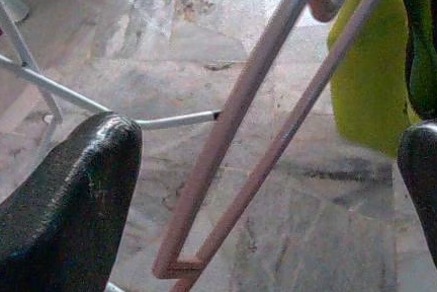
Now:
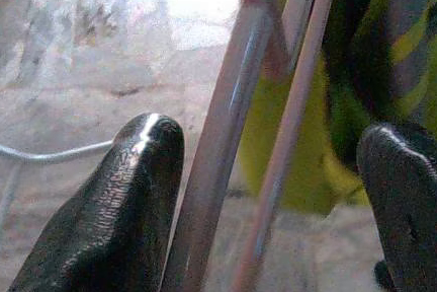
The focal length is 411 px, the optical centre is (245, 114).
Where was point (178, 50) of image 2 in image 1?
hidden
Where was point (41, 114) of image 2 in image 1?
[141, 83]
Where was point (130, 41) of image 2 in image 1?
[226, 18]
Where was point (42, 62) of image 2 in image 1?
[144, 35]
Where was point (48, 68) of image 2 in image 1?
[148, 41]
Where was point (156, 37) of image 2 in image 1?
[250, 15]
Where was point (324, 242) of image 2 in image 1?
[407, 232]
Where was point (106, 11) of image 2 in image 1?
out of view
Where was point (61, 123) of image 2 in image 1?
[158, 92]
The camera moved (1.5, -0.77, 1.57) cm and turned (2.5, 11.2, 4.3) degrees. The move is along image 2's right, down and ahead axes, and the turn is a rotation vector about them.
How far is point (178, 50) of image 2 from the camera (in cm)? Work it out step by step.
Same point in image 1: hidden, so can't triangulate
Depth ~ 108.4 cm
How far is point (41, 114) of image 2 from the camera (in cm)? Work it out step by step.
Same point in image 1: (141, 83)
Lens distortion: small
Without the rotation = (141, 83) rotated by (-2.5, -11.2, -4.3) degrees = (49, 111)
Shift in x = 49 - 41 = 8 px, too small to triangulate
Depth ~ 105.8 cm
